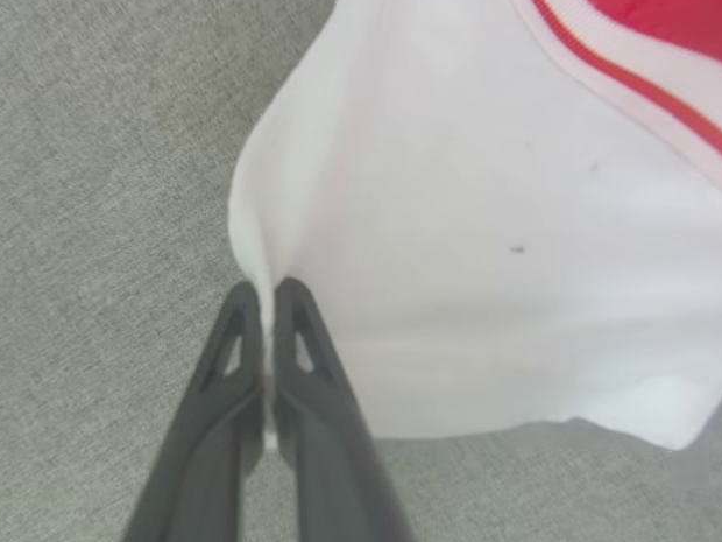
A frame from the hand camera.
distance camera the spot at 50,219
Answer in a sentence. In camera coordinates, the spot at 50,219 has a depth of 0.154 m.
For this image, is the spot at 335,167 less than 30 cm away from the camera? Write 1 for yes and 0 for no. 1
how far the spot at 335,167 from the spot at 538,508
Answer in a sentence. distance from the spot at 335,167 to the spot at 538,508 is roughly 0.114 m
